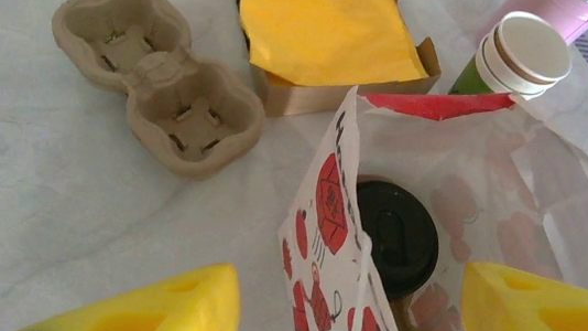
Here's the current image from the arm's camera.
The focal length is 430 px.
Q1. Where does the pulp carrier at (154, 83) sit laterally compared with the fingertips? Round it. Write numbers in words.
A1. seventeen centimetres left

Q2. Say whether the brown box at (289, 93) is left of the gripper.
A2. yes

Q3. how far ahead along the gripper direction is the brown box at (289, 93)
Round it. Write numbers in words.
A3. thirty-four centimetres

Q4. Suppose you drive the end effector forward by 48 centimetres. Would you still come up short of the pulp carrier at (154, 83)?
A4. no

